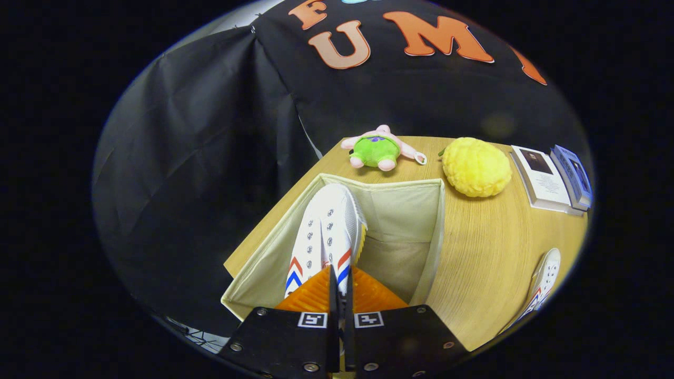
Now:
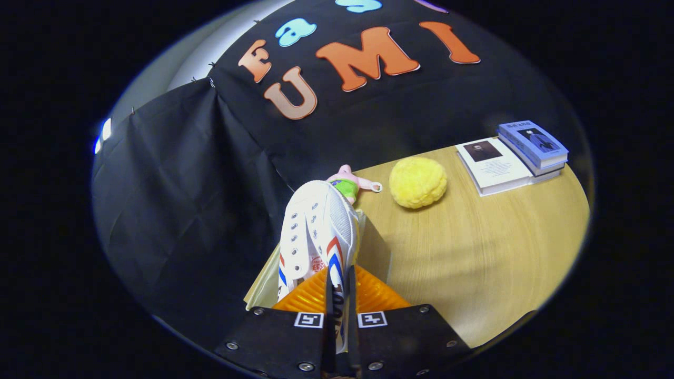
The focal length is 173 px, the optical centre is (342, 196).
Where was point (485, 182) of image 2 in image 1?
[539, 194]
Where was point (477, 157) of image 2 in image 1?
[533, 165]
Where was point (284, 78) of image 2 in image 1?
[338, 28]
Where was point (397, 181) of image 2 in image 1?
[460, 158]
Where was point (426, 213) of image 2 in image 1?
[478, 205]
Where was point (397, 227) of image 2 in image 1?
[445, 211]
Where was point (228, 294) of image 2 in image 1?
[209, 249]
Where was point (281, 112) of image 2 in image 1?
[322, 60]
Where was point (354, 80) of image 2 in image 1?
[420, 47]
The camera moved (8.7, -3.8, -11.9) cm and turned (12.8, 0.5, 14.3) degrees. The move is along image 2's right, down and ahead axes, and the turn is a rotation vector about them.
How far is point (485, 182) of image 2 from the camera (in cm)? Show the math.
In image 1: (539, 194)
Lens distortion: too large to triangulate
Estimated depth ≈ 33.1 cm
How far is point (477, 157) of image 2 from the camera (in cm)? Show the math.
In image 1: (533, 165)
Lens distortion: too large to triangulate
Estimated depth ≈ 41.8 cm
